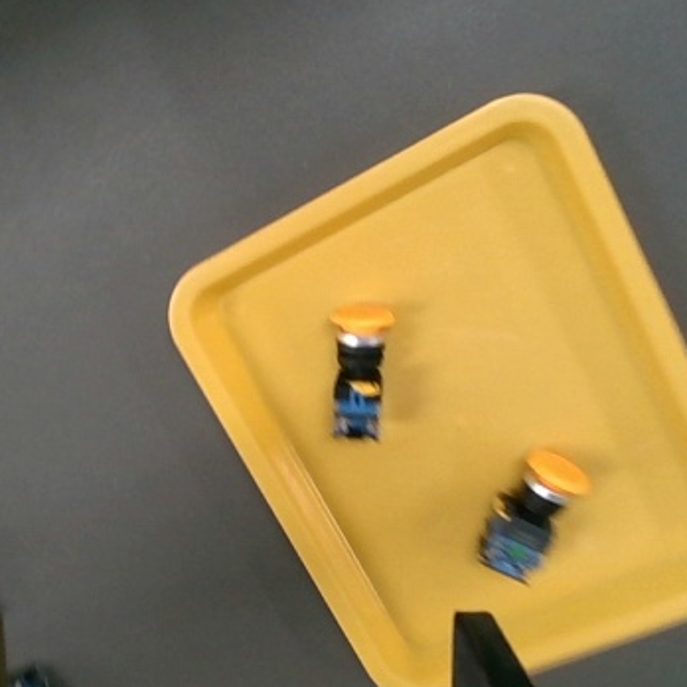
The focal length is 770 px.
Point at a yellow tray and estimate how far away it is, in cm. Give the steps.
Position in the image: (537, 336)
Edge pixels: (352, 180), (587, 651)
Apparent span = √((587 − 352)² + (651 − 180)²) = 526 px
True span ≈ 33.5 cm
Distance from the camera = focal length × true span ÷ apparent span = 770 × 33.5 ÷ 526 = 49.0 cm
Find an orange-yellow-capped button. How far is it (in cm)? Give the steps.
Position in the image: (555, 470)
Edge pixels: (526, 458), (590, 489)
Apparent span = √((590 − 526)² + (489 − 458)²) = 71 px
True span ≈ 4.1 cm
Distance from the camera = focal length × true span ÷ apparent span = 770 × 4.1 ÷ 71 = 44.5 cm
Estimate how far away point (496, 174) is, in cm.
44.8
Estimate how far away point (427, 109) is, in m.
0.447
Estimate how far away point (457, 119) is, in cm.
44.6
